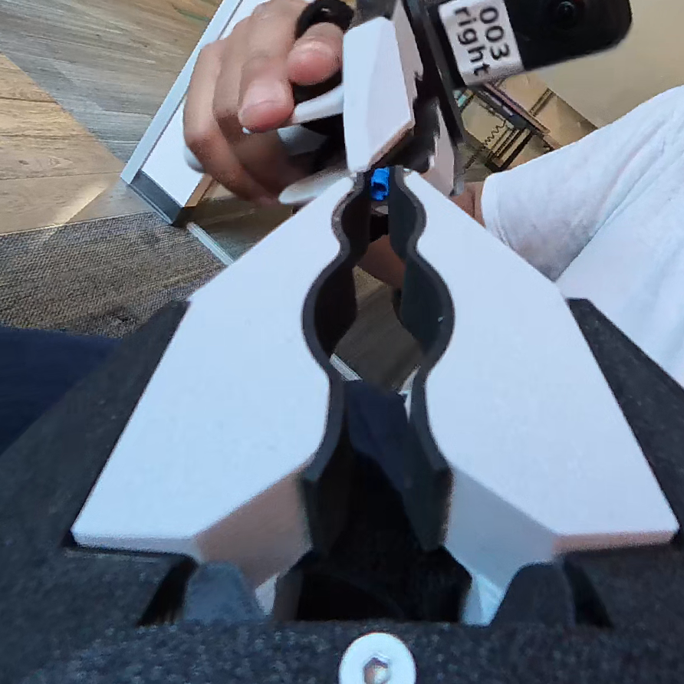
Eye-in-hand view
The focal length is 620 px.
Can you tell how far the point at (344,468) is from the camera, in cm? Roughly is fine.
8 centimeters
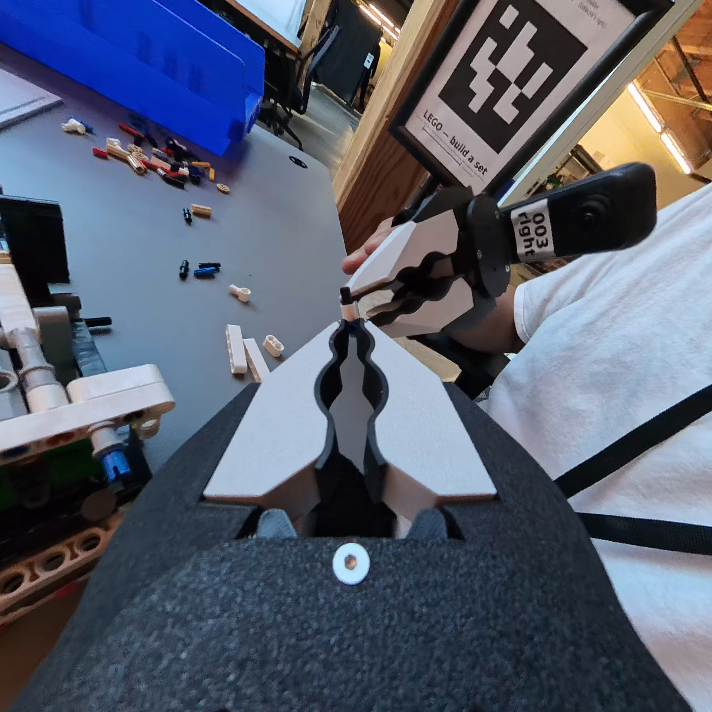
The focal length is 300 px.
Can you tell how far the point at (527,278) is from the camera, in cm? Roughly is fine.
461 centimeters
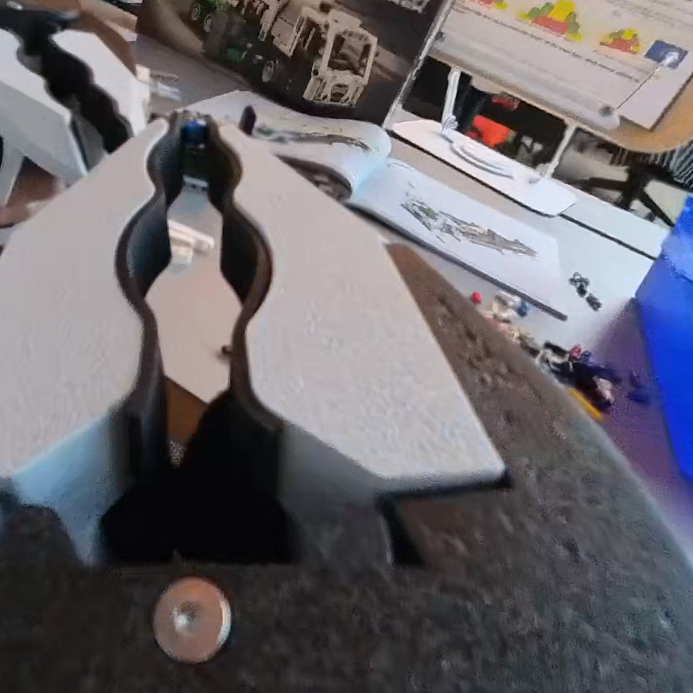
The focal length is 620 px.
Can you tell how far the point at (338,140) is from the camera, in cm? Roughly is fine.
60 centimeters
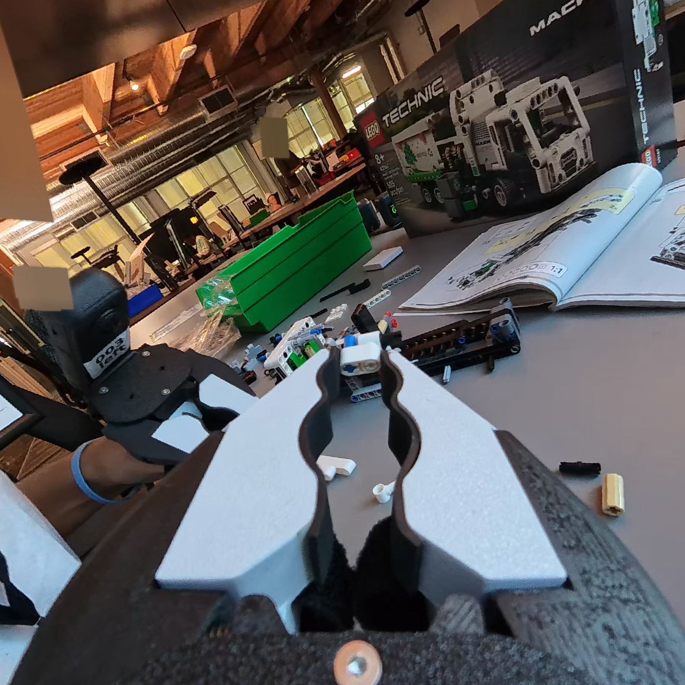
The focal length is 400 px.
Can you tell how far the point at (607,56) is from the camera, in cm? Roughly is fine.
35 centimeters
